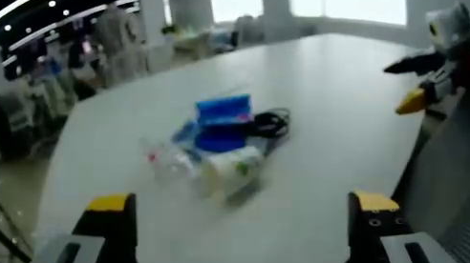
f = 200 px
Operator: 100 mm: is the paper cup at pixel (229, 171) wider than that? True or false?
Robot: false
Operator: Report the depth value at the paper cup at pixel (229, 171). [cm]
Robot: 26.9 cm
